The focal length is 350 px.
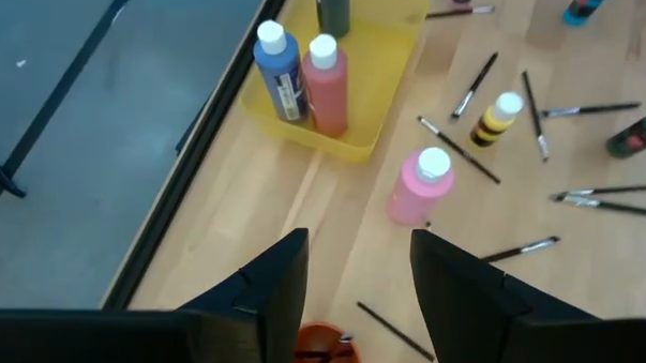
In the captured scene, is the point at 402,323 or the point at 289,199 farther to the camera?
the point at 289,199

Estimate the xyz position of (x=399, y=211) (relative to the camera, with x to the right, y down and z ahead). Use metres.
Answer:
(0.089, 0.035, 0.406)

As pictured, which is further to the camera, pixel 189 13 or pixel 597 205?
pixel 189 13

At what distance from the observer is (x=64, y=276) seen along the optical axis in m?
1.321

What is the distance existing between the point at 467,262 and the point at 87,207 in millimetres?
1658

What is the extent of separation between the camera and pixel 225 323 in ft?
0.141

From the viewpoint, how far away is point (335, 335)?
32.4 cm

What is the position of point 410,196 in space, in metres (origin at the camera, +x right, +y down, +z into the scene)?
(0.085, 0.015, 0.334)

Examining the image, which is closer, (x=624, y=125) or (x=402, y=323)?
(x=402, y=323)

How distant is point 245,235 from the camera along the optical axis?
0.457 m

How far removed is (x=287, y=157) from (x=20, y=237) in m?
1.484

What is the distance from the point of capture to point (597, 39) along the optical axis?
0.513 metres

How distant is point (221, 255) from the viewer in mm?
451

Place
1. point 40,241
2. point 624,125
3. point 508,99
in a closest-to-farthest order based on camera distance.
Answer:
point 508,99, point 624,125, point 40,241

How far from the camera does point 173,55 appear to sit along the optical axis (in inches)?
63.87

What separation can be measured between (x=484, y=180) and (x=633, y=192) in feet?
0.611

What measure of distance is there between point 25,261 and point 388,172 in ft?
5.125

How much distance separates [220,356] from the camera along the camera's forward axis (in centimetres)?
4.1

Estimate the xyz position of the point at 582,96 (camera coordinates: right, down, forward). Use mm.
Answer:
(369, -120, 485)

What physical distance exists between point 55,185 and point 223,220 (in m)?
1.390

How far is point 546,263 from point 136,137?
1551 mm

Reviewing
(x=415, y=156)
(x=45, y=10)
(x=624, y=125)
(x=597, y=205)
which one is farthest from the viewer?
(x=45, y=10)

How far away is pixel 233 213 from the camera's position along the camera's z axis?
467 millimetres
